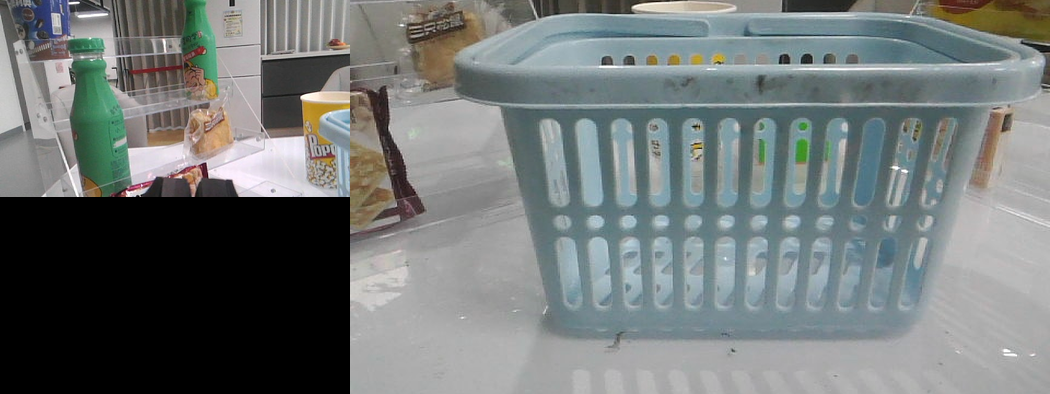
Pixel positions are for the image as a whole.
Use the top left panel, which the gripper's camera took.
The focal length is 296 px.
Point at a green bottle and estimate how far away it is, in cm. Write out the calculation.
Location: (97, 121)
Edges: (71, 124), (123, 116)
Apparent size = √((123 - 71)² + (124 - 116)²) = 53 px
True size ≈ 6.2 cm
Distance from the camera = focal length × true size / apparent size = 296 × 6.2 / 53 = 34.6 cm
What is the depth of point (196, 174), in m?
0.410
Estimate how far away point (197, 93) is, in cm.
54.6
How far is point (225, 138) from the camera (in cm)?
52.3
